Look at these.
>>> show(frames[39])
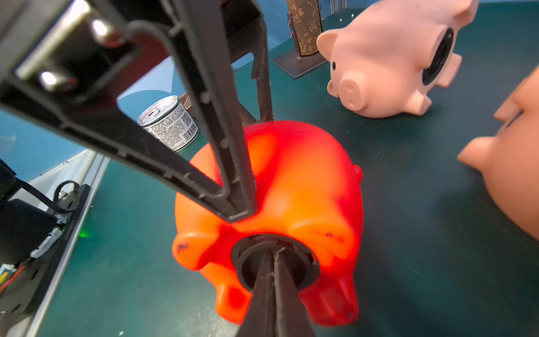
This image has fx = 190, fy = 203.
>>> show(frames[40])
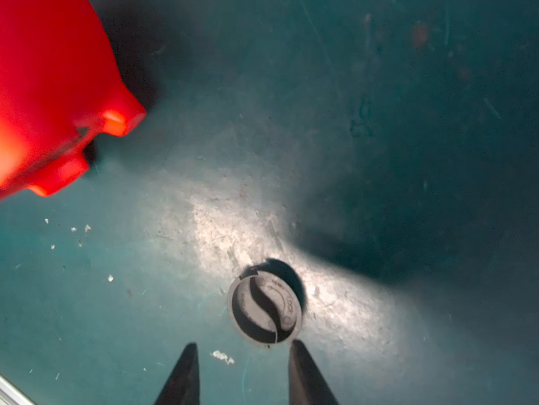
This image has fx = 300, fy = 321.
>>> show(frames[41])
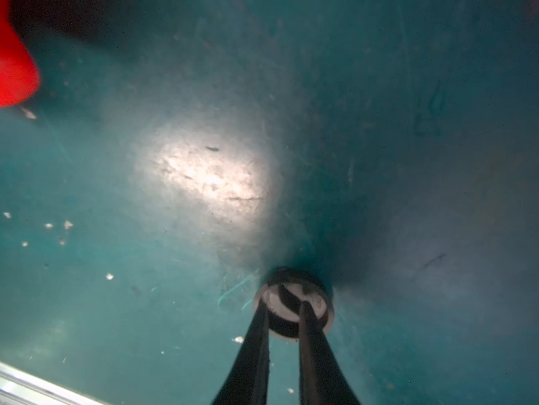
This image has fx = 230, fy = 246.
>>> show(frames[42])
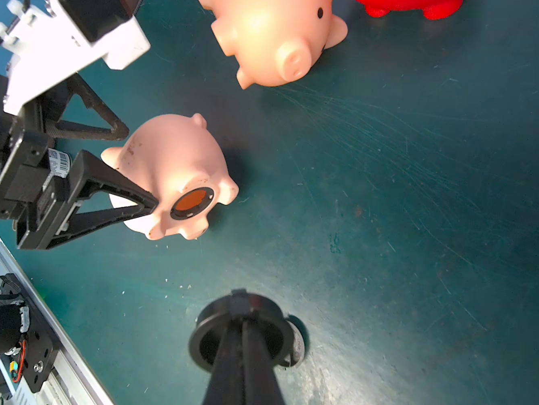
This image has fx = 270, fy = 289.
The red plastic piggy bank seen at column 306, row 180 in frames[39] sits 0.081 m from the camera.
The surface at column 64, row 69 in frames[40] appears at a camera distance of 0.096 m.
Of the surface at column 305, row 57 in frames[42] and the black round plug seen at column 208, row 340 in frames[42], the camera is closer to the black round plug seen at column 208, row 340 in frames[42].
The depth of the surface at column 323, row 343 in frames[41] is 0.076 m.
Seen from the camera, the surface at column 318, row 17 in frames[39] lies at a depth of 0.375 m.
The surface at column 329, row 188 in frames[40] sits 0.134 m from the camera.
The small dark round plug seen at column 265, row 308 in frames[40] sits 0.148 m from the camera.
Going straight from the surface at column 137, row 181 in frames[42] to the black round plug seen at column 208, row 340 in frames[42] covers 0.170 m.
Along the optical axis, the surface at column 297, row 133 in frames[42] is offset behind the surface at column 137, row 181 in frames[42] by 0.055 m.
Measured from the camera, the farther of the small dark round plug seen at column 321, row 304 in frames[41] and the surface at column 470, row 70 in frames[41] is the small dark round plug seen at column 321, row 304 in frames[41].
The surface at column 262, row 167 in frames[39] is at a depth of 0.087 m.
